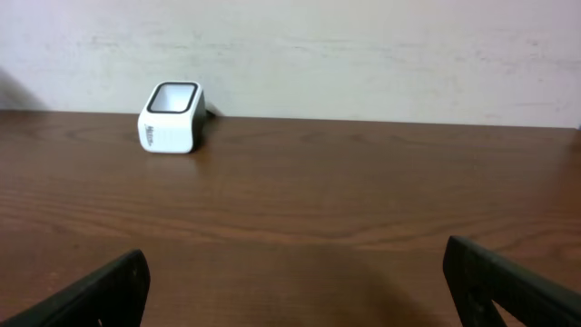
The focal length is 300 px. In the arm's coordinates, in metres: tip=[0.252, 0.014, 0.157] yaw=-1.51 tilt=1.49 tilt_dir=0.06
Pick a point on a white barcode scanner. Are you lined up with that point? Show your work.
White barcode scanner: at (172, 116)
Spot straight below the gripper: below the image
Gap right in the image ≈ -0.184 m
Gap up in the image ≈ 0.372 m
Image right, in the arm's axes = (cos(yaw), sin(yaw)) = (cos(-1.51), sin(-1.51)) = (0.061, -0.998)
Image up, in the arm's axes = (-sin(yaw), cos(yaw)) = (0.998, 0.061)
Move = gap right × image right + gap up × image up = -0.184 × (0.061, -0.998) + 0.372 × (0.998, 0.061) = (0.360, 0.206) m
Target = tip + move = (0.252, 0.014) + (0.360, 0.206) = (0.612, 0.220) m
Distance to move = √(0.360² + 0.206²) = 0.415 m
Lined up (within 0.02 m)? 0.415 ≥ 0.02, so no
